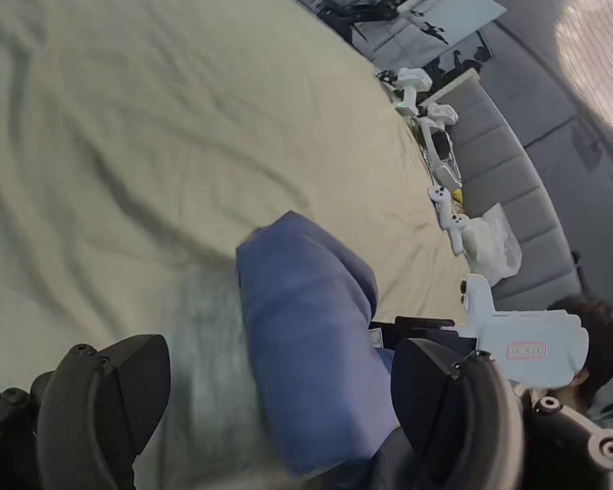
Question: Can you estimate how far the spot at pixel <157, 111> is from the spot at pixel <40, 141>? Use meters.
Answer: The spot at pixel <40, 141> and the spot at pixel <157, 111> sit about 0.105 meters from each other.

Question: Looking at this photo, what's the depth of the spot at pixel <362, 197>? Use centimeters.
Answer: The spot at pixel <362, 197> lies at roughly 41.2 centimeters from the camera.

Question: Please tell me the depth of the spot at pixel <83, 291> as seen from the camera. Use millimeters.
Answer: The camera sees the spot at pixel <83, 291> at a depth of 123 millimeters.

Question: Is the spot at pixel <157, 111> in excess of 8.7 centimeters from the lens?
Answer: Yes.

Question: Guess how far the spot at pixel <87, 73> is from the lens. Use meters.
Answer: The range from the camera to the spot at pixel <87, 73> is 0.155 meters.

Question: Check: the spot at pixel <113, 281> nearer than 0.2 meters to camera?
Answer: Yes.

